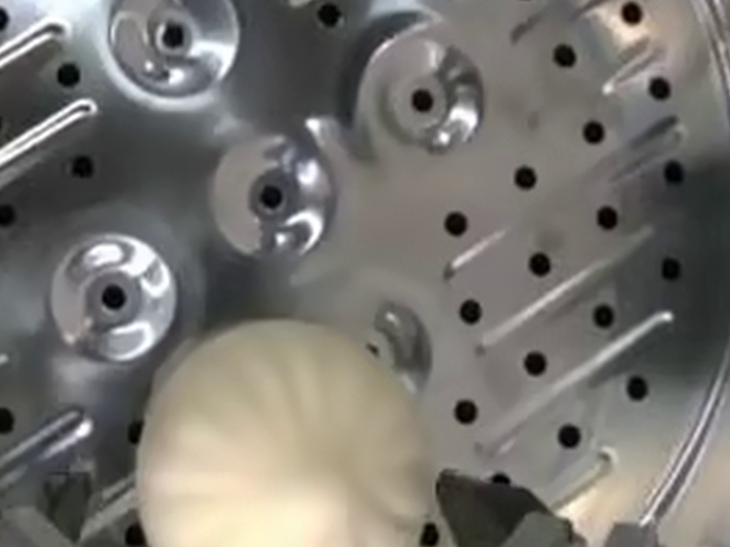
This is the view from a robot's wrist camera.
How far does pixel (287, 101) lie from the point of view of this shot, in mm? Roughly 253 mm.
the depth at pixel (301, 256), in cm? 25.2 cm from the camera.
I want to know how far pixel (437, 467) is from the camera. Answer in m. Close to 0.260 m.
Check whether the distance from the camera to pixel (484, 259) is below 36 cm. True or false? True
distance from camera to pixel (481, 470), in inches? Estimated at 10.3 in.
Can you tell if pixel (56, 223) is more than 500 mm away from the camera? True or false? False
